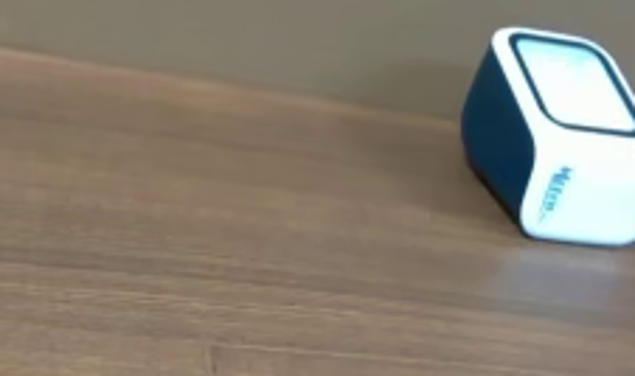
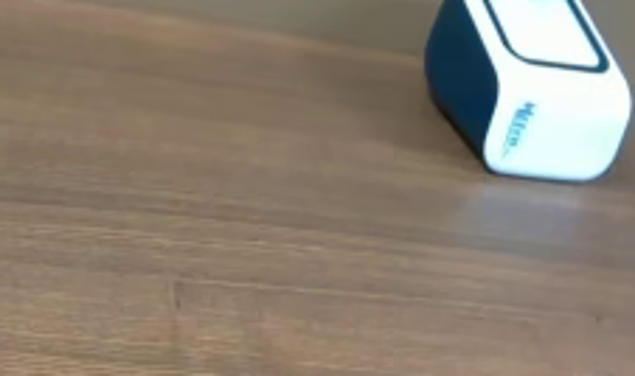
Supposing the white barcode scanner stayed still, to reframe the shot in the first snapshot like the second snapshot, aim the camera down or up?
down

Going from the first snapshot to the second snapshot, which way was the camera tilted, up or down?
down

